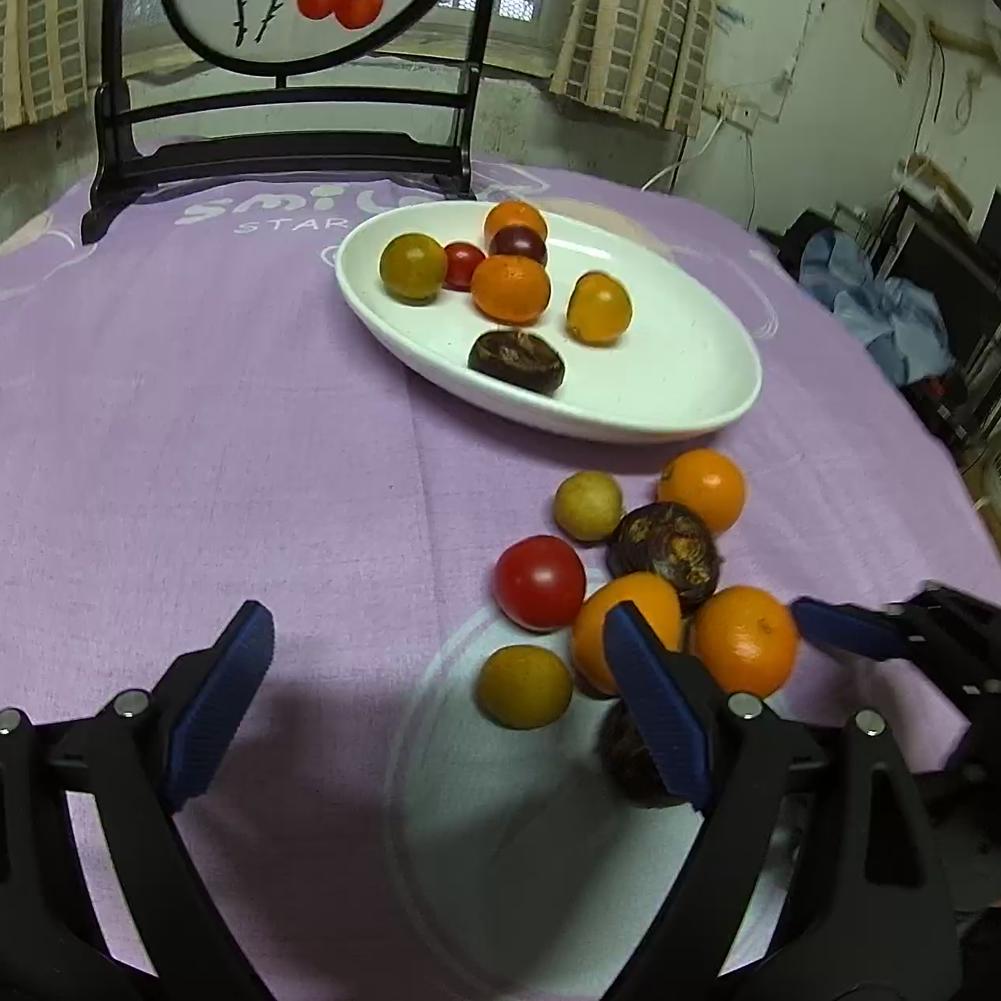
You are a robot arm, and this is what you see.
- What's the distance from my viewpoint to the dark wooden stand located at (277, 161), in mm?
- 367 millimeters
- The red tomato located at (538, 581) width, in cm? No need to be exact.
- 3 centimeters
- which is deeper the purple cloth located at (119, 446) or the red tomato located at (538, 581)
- the purple cloth
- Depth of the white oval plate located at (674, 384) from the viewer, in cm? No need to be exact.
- 25 centimeters
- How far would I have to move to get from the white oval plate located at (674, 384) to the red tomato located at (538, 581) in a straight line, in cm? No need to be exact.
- 17 centimeters
